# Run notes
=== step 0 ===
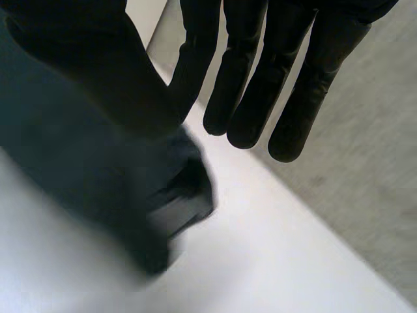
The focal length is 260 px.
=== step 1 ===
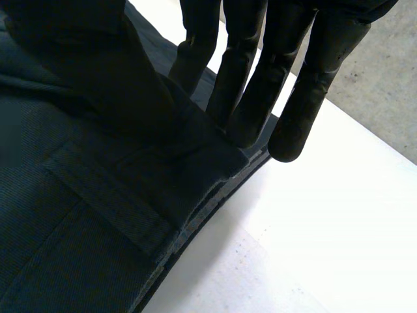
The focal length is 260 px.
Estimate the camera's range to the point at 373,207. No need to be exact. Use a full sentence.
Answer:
The point at 373,207 sits 317mm from the camera.
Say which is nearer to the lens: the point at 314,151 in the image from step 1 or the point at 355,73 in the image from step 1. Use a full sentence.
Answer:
Of the point at 314,151 in the image from step 1 and the point at 355,73 in the image from step 1, nearest the camera position is the point at 314,151 in the image from step 1.
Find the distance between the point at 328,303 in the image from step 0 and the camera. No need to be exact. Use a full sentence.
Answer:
In camera coordinates, the point at 328,303 in the image from step 0 has a depth of 413mm.
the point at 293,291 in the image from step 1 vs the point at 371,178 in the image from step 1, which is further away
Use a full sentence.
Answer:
Checking the point at 293,291 in the image from step 1 against the point at 371,178 in the image from step 1, the farther from the camera turns out to be the point at 371,178 in the image from step 1.
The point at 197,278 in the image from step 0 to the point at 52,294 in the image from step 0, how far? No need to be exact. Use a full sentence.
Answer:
The vector from the point at 197,278 in the image from step 0 to the point at 52,294 in the image from step 0 has a length of 157mm.
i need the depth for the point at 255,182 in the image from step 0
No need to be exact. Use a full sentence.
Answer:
The distance from the camera to the point at 255,182 in the image from step 0 is 626mm.
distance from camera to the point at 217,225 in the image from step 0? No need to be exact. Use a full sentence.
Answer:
The point at 217,225 in the image from step 0 lies at roughly 416mm from the camera.
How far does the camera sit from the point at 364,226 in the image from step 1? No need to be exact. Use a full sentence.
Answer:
The image puts the point at 364,226 in the image from step 1 at a depth of 277mm.
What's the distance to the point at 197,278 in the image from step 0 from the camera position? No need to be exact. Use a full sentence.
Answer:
From where the picture was taken, the point at 197,278 in the image from step 0 is about 316mm away.
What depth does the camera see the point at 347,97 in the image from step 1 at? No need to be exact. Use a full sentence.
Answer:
The z-distance from the camera to the point at 347,97 in the image from step 1 is 605mm.
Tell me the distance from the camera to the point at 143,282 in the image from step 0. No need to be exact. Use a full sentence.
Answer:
Measured from the camera, the point at 143,282 in the image from step 0 is 278mm away.
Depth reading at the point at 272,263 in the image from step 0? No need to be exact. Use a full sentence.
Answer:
From the look of it, the point at 272,263 in the image from step 0 is 413mm from the camera.
